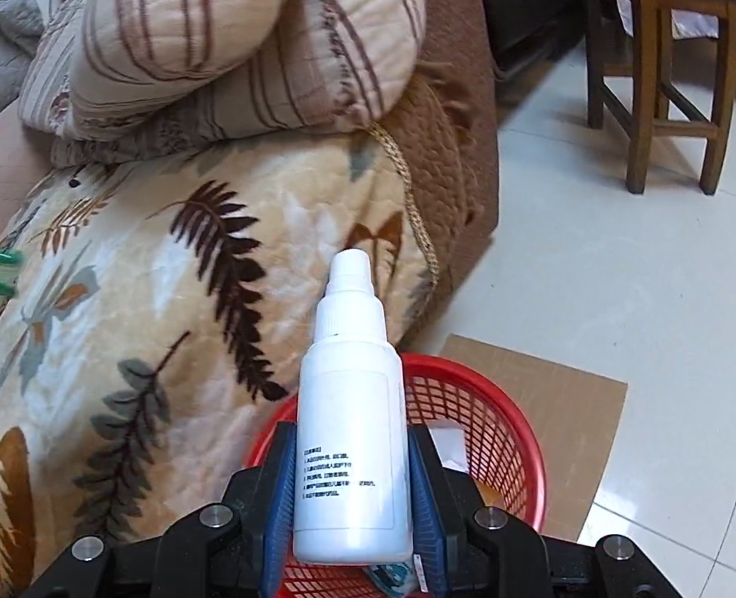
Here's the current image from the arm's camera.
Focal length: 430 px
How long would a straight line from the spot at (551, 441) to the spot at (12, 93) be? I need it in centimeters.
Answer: 122.7 cm.
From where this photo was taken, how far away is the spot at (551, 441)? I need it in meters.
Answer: 0.409 m.
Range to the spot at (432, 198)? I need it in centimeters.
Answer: 43.0 cm.
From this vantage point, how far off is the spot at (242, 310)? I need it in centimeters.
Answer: 30.8 cm.
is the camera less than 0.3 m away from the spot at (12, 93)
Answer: No.
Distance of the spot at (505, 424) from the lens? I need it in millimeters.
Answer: 271 mm.
